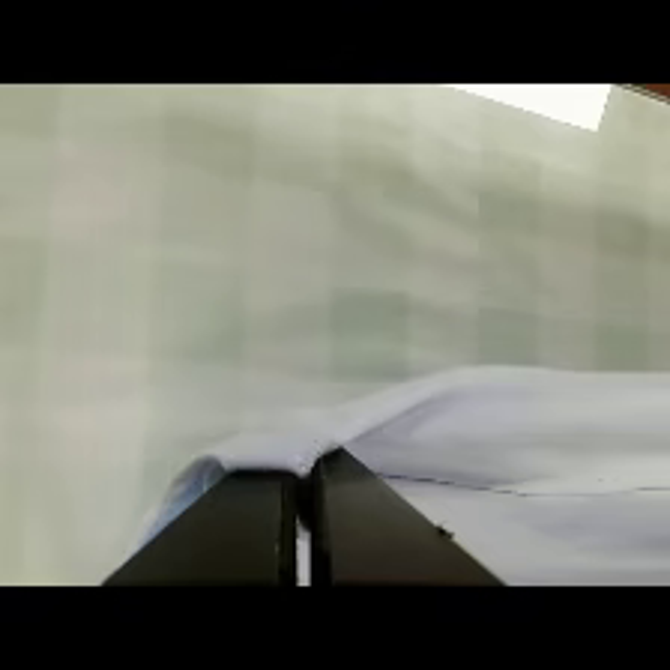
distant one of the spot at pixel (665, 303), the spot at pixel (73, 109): spot at pixel (665, 303)
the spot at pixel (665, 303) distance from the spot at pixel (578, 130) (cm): 11.0
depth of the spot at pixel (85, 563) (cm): 26.1
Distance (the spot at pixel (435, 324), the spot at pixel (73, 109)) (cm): 18.2
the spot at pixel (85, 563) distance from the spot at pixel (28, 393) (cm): 6.5
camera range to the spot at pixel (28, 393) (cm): 25.9
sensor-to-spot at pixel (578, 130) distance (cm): 39.1
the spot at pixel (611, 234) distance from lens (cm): 39.5
